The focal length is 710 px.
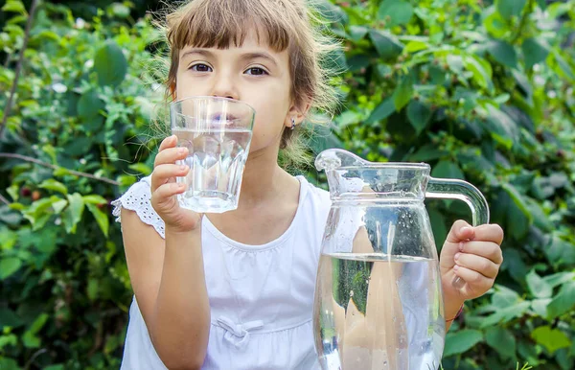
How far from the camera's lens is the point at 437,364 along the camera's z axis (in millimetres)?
1045

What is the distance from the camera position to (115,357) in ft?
8.68

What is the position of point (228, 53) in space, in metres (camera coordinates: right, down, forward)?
(-0.11, -0.26, 1.38)

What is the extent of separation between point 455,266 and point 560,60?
166cm

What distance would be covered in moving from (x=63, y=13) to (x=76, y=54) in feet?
5.21

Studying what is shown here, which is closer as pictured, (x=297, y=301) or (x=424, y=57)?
(x=297, y=301)

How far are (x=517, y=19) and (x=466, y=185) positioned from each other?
1576mm

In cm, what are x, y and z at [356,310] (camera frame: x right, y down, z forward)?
(10, 17, 98)

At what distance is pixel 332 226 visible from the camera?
1.04 metres

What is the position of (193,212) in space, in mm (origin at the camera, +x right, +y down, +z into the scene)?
(-152, 44, 1142)

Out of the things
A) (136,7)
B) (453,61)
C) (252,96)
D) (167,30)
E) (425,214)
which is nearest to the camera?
(425,214)

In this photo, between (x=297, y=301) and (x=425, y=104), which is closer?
(x=297, y=301)

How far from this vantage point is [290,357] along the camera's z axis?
1520 millimetres

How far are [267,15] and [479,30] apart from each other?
4.44ft

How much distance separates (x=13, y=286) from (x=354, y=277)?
1924 mm

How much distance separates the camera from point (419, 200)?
1041 millimetres

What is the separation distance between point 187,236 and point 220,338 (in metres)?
0.44

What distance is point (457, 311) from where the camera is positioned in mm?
1310

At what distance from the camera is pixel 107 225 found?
7.21 feet

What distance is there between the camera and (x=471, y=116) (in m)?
2.38

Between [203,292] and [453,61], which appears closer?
[203,292]

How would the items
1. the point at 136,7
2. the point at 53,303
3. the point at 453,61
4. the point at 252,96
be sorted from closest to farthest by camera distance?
the point at 252,96 → the point at 453,61 → the point at 53,303 → the point at 136,7

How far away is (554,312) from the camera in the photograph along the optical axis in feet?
6.25
